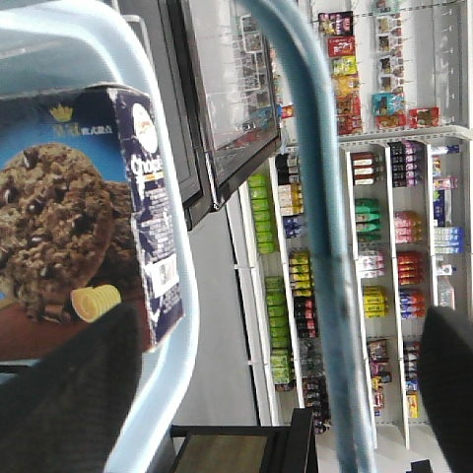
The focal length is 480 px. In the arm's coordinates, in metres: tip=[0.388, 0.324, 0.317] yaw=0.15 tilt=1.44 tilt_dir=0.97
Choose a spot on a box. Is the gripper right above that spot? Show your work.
Box: pixel (79, 238)
Going straight down, the gripper lands at: (288, 336)
Gap right in the picture ≈ 0.077 m (as if seen from straight overhead; perspective puts the point's pixel left of the landing spot)
Gap up in the picture ≈ 0.065 m
Picture right, in the arm's axes = (cos(yaw), sin(yaw)) = (cos(0.15), sin(0.15)) = (0.989, 0.149)
Picture up, in the arm's axes = (-sin(yaw), cos(yaw)) = (-0.149, 0.989)
Move = gap right × picture right + gap up × picture up = 0.077 × (0.989, 0.149) + 0.065 × (-0.149, 0.989) = (0.066, 0.076) m
Target = tip + move = (0.388, 0.324) + (0.066, 0.076) = (0.454, 0.400) m
Distance to move = √(0.066² + 0.076²) = 0.101 m
Lined up (within 0.02 m)? 0.101 ≥ 0.02, so no
